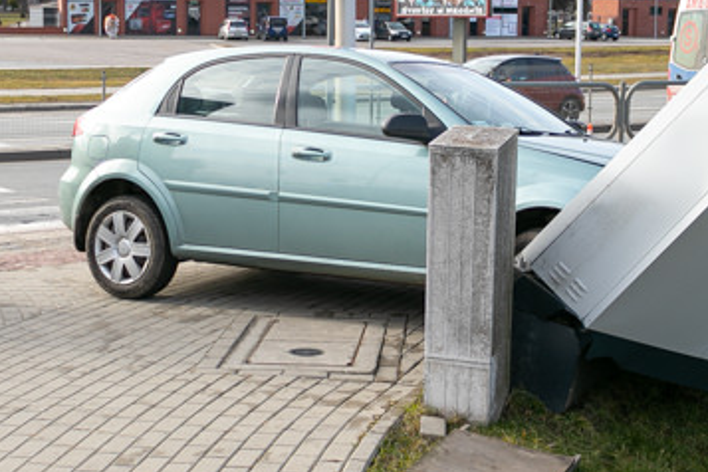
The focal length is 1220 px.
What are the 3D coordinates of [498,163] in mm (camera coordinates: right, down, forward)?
(547, -275, 4611)

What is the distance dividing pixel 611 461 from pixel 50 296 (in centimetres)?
414

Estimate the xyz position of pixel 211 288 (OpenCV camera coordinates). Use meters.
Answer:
(-0.91, 0.33, 7.87)

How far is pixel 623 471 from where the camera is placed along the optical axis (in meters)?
4.72

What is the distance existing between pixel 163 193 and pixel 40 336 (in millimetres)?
1174

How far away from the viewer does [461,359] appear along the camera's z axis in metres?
4.82

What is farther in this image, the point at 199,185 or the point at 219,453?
the point at 199,185

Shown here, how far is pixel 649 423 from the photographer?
17.3 feet

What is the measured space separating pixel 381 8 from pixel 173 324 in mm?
25263

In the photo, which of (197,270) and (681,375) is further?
(197,270)

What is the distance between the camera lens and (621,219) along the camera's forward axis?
4.90m

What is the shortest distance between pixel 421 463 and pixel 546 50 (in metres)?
57.6

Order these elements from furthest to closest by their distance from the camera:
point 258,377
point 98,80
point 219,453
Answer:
point 98,80 → point 258,377 → point 219,453

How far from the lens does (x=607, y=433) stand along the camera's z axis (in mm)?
5035

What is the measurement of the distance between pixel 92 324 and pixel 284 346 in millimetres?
1248

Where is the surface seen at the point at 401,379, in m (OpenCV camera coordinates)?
(0.22, 0.65, 5.65)

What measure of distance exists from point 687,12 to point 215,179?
45.4ft

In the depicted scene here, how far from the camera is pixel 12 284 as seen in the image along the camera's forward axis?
8.12 m

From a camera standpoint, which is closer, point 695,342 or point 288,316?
point 695,342

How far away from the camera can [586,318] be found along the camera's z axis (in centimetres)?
489

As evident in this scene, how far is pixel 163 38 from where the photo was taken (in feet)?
257

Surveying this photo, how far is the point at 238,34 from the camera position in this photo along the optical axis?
245 feet

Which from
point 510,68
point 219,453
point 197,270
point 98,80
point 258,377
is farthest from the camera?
point 98,80
